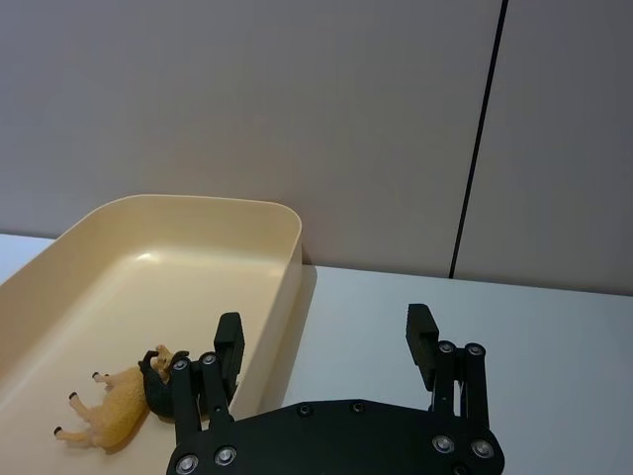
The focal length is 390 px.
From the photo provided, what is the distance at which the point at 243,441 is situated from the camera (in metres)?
0.11

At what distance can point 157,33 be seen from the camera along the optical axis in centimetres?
33.2

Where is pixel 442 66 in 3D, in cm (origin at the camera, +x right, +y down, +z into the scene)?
(9.9, -13.3, 30.1)

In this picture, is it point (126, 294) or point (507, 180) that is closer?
point (507, 180)

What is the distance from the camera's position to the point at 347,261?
0.46 m

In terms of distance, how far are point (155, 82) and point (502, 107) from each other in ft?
1.01

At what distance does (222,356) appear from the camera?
0.513ft

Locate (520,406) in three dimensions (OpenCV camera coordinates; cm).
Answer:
(16.9, 13.9, 31.9)

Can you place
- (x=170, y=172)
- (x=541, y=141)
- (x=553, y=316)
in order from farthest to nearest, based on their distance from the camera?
(x=170, y=172) → (x=553, y=316) → (x=541, y=141)

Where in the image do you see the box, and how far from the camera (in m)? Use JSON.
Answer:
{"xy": [286, 272], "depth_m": 0.341}

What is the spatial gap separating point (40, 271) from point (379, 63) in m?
0.37

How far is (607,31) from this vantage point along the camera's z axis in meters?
0.26

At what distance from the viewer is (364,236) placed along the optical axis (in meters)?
0.43

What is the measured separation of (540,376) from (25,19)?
0.56 meters

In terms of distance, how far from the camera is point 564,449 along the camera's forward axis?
0.29 meters

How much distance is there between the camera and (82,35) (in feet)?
1.14

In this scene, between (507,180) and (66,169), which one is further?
(66,169)

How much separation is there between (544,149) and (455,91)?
0.09 meters
